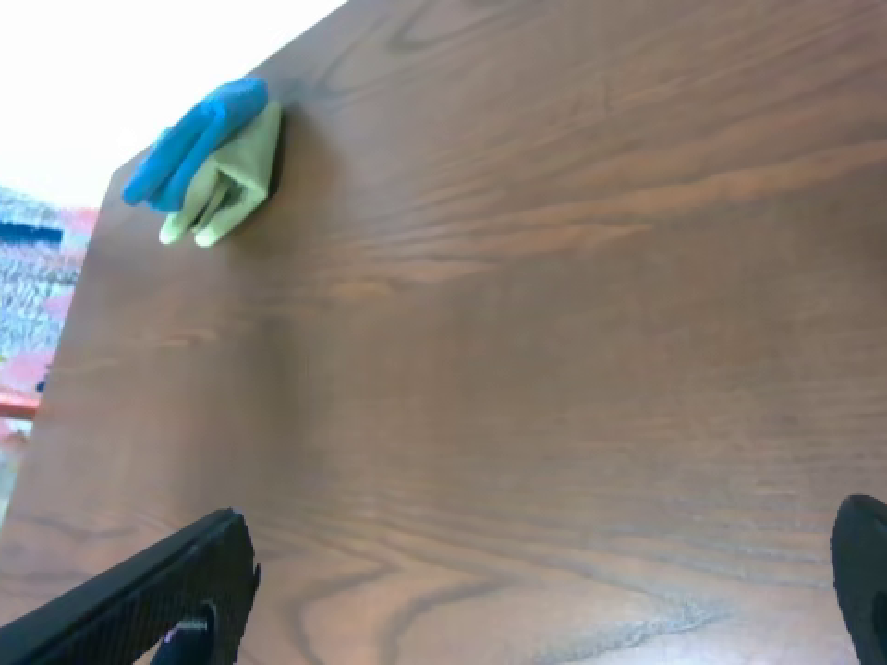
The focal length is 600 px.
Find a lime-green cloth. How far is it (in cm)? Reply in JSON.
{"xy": [231, 178], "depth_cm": 55.6}
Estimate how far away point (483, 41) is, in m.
0.44
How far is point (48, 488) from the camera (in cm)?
73.5
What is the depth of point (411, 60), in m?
0.50
